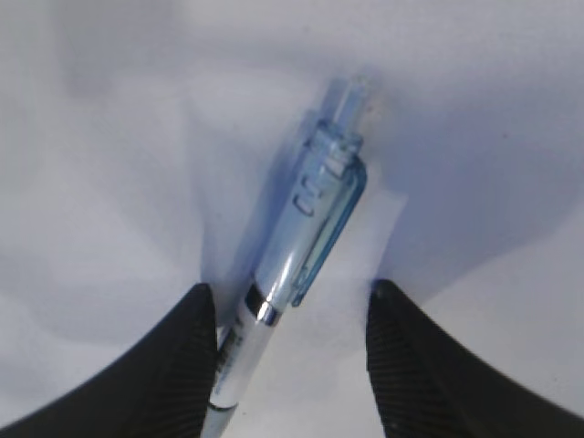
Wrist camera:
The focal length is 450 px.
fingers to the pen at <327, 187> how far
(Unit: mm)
approx. 37 mm
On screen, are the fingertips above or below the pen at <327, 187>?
below
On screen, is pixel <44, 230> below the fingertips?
no
